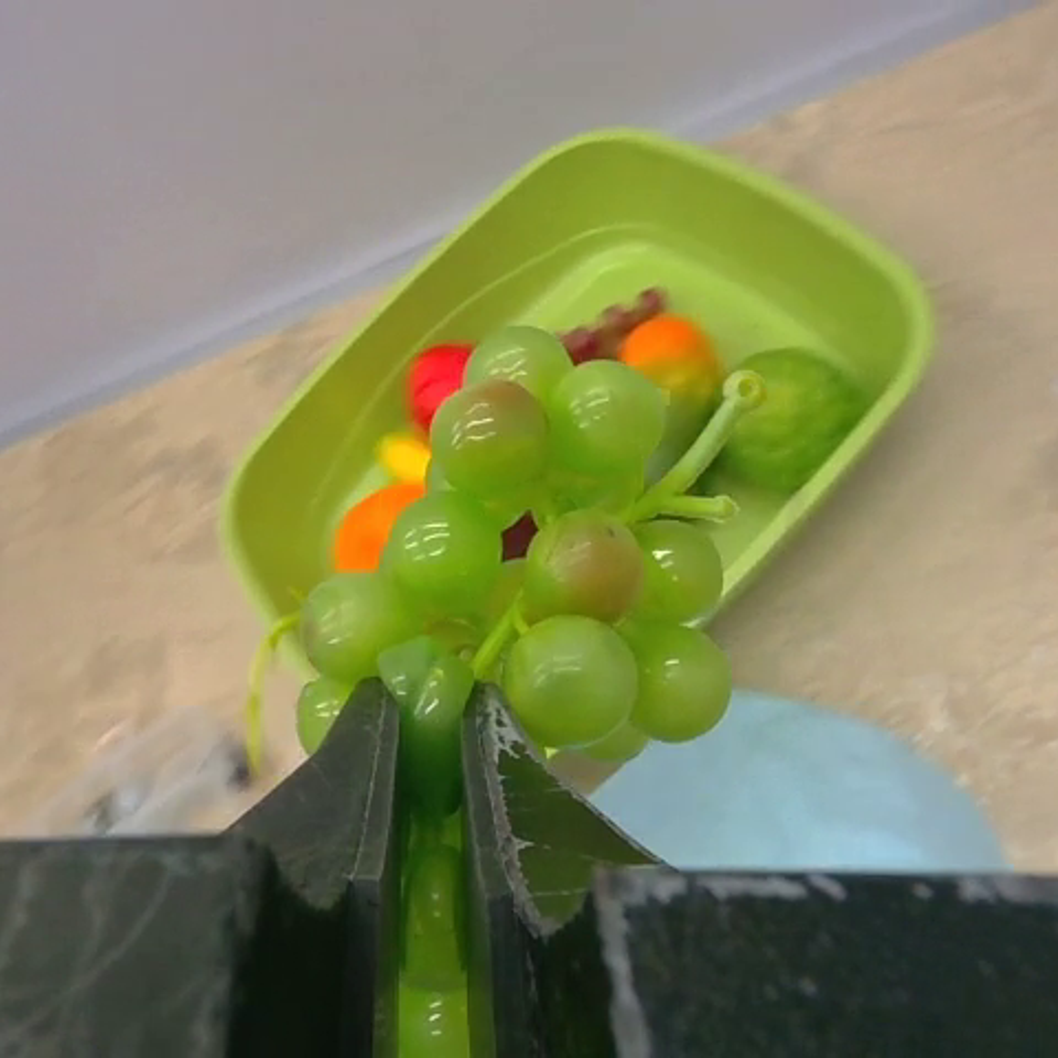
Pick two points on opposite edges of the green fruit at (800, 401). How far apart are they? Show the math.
Physical size ≈ 6.9 cm
Edge pixels: (777, 490), (813, 354)
Apparent size = √((813 − 777)² + (490 − 354)²) = 141 px
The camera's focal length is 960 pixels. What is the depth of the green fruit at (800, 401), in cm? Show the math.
Depth = focal length × physical size / apparent size = 960 × 6.9 / 141 = 47.0 cm
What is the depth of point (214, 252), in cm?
70.7
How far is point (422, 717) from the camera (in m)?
0.12
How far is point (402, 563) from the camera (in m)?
0.14
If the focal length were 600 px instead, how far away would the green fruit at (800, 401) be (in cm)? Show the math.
Depth = focal length × physical size / apparent size = 600 × 6.9 / 141 = 29.4 cm
